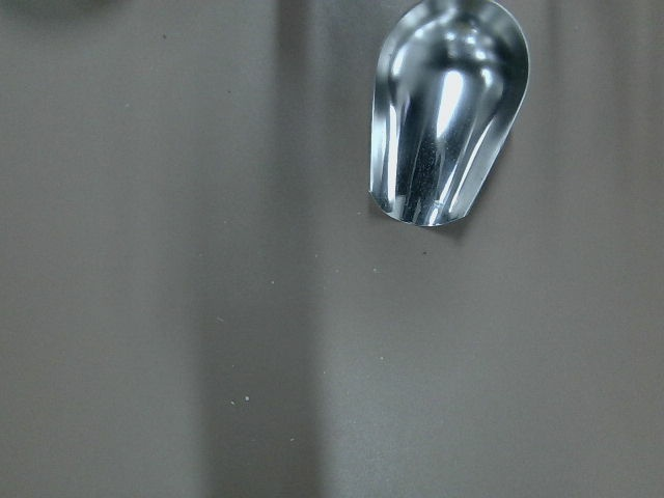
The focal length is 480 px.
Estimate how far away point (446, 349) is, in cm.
34.6
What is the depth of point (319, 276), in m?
0.35
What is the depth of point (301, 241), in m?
0.35
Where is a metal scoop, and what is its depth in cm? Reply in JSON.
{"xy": [452, 62], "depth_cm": 32.0}
